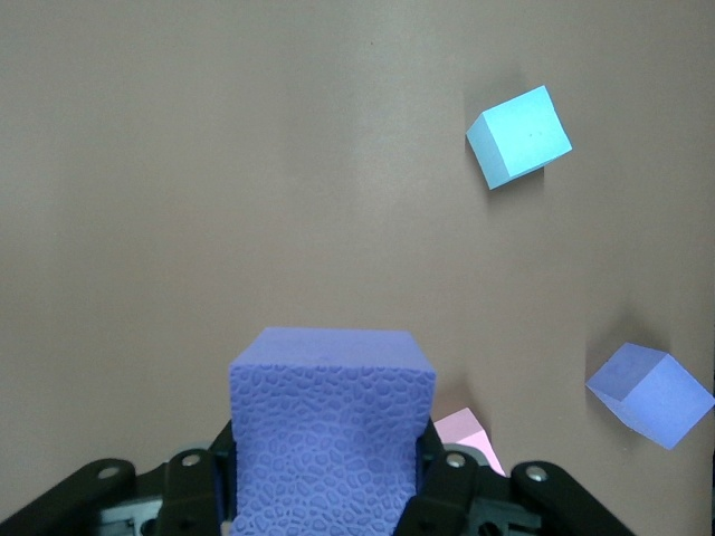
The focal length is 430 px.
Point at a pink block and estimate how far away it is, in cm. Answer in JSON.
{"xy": [460, 429], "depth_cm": 38.8}
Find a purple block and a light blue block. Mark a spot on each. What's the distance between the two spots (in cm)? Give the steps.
Purple block: pixel (651, 393), depth ≈ 37.0 cm
Light blue block: pixel (517, 136), depth ≈ 36.6 cm
Difference across the image ≈ 24.9 cm
Depth difference = 37.0 − 36.6 = 0.4 cm
Straight-line distance = √(difference across the image² + depth difference²) = √(24.9² + 0.4²) = 24.9 cm
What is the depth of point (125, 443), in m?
0.430
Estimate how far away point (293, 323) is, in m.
0.428
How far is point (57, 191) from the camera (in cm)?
42.5
